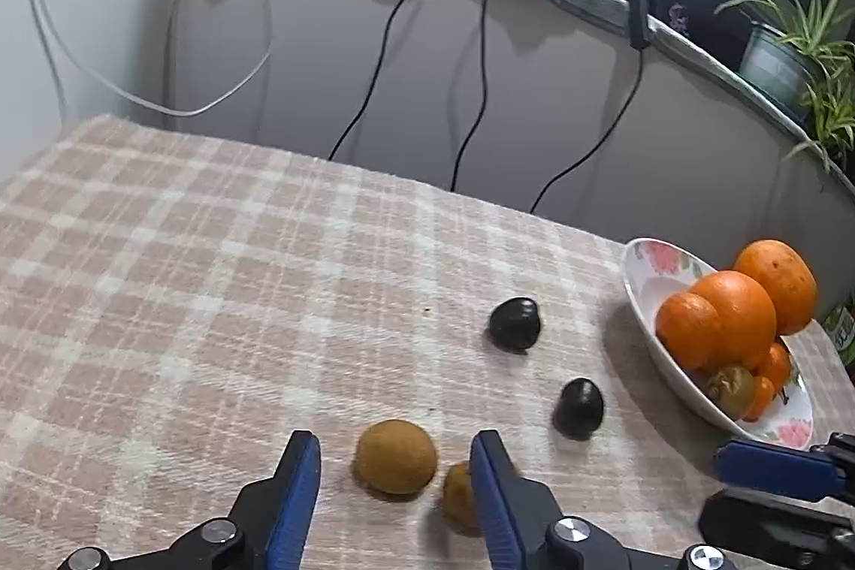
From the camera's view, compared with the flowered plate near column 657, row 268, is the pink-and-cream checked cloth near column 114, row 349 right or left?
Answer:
Left
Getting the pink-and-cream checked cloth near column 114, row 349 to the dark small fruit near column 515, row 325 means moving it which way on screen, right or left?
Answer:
Right
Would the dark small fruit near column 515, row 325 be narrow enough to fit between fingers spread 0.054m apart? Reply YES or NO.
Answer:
YES
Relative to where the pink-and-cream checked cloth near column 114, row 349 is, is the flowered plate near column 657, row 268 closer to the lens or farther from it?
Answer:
Farther
